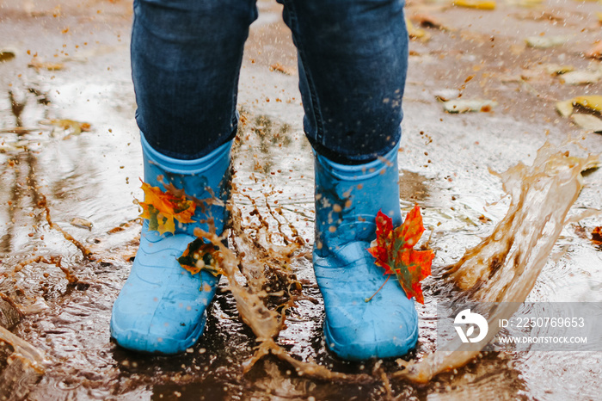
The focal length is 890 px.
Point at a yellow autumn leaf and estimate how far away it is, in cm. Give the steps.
Location: (165, 209)
Opposite edges: (138, 202), (193, 220)
Apparent size = sqrt((193 - 138)^2 + (220 - 202)^2) = 58 px
Real size: about 5.1 cm
Depth = focal length * real size / apparent size = 890 * 5.1 / 58 = 78.3 cm
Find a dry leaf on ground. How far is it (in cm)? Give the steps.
Location: (469, 106)
Opposite edges: (443, 106), (496, 105)
Apparent size = sqrt((496 - 443)^2 + (106 - 105)^2) = 53 px
Real size: about 7.7 cm
Depth = focal length * real size / apparent size = 890 * 7.7 / 53 = 129.3 cm
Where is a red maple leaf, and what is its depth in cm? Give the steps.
Location: (402, 251)
Opposite edges: (383, 212), (420, 303)
Apparent size = sqrt((420 - 383)^2 + (303 - 212)^2) = 98 px
Real size: about 8.6 cm
Depth = focal length * real size / apparent size = 890 * 8.6 / 98 = 78.1 cm
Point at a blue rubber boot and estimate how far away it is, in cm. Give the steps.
Location: (157, 269)
Opposite edges: (149, 352), (224, 144)
Apparent size = sqrt((224 - 149)^2 + (352 - 144)^2) = 221 px
Real size: about 19.3 cm
Depth = focal length * real size / apparent size = 890 * 19.3 / 221 = 77.7 cm
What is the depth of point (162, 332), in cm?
74.7
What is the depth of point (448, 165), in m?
1.10
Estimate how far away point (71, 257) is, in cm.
88.1
